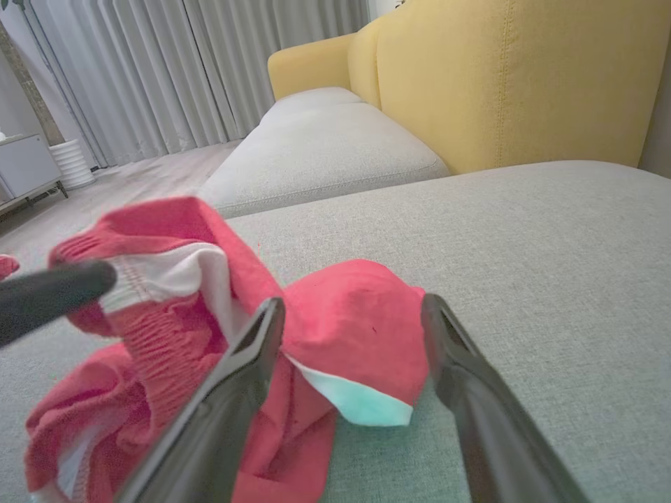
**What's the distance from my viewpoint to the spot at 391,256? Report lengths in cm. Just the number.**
30.1

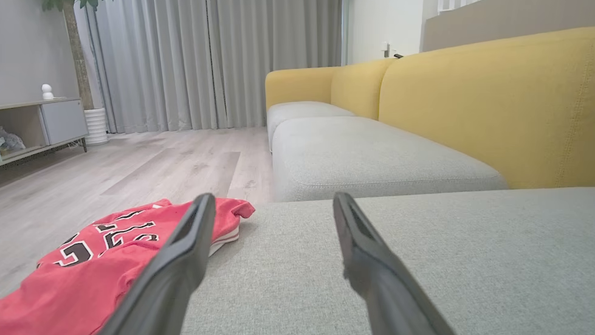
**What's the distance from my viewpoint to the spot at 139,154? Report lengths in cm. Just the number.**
249.5

